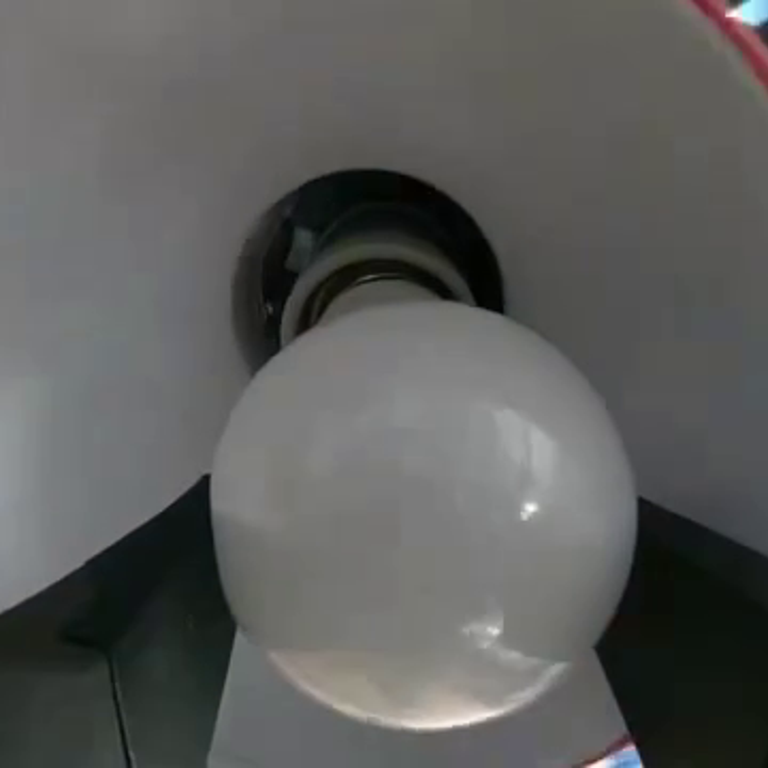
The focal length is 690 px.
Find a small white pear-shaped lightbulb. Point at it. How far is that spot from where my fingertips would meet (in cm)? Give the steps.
Where the fingertips would meet: at (410, 504), depth ≈ 10.9 cm
Small white pear-shaped lightbulb: at (421, 481), depth ≈ 6.9 cm
Forward = object depth − fingertip depth = 6.9 − 10.9 = -4.0 cm
Right of the fingertips ≈ -0.3 cm
Down from the fingertips ≈ -0.9 cm
Total distance = √(forward² + right² + down²) = √((-4.0)² + (-0.3)² + (-0.9)²) = 4.1 cm
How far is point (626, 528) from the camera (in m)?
0.076
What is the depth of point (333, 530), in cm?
7.1
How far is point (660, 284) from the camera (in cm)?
10.4
